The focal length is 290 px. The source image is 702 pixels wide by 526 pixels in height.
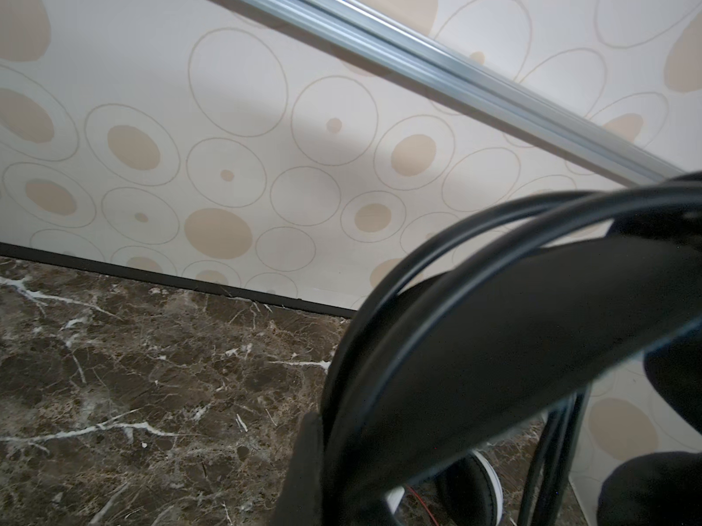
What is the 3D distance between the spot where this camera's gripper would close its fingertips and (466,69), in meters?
0.326

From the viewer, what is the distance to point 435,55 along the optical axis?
0.282 metres

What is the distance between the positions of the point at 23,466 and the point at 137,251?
283mm

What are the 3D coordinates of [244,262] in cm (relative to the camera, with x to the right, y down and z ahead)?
(-19.3, 0.0, 51.4)

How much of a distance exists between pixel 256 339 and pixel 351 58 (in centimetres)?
40.1

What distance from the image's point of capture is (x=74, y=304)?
39.7cm

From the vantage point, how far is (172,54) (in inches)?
11.03

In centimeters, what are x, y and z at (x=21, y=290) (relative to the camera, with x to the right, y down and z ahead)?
(-46.3, 3.6, 37.8)

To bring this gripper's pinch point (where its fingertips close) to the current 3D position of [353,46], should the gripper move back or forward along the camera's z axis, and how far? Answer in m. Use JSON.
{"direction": "forward", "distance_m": 0.172}

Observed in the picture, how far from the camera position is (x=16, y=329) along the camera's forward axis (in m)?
0.353

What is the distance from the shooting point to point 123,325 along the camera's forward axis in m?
0.411

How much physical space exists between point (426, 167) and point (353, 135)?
0.364ft

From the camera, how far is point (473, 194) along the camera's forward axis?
452mm

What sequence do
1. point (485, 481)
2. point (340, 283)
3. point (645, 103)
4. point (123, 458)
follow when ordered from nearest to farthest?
point (123, 458)
point (645, 103)
point (485, 481)
point (340, 283)

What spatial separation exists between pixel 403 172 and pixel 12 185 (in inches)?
20.65

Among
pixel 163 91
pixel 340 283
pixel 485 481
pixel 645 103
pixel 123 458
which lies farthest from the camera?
pixel 340 283

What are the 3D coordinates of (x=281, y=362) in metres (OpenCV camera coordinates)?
(-0.118, 0.155, 0.484)

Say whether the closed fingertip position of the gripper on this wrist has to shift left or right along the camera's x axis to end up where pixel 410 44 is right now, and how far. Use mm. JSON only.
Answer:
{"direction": "right", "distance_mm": 61}

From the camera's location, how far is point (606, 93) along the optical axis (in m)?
0.356

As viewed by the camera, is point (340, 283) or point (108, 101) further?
point (340, 283)

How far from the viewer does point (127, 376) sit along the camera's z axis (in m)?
0.379

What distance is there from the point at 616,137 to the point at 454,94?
218mm

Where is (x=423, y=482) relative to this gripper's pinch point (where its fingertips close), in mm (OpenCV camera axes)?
(121, 273, 382)

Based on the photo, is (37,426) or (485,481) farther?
(485,481)

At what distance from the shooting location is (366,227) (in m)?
0.485

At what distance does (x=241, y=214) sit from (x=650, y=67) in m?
0.512

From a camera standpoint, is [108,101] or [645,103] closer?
[108,101]
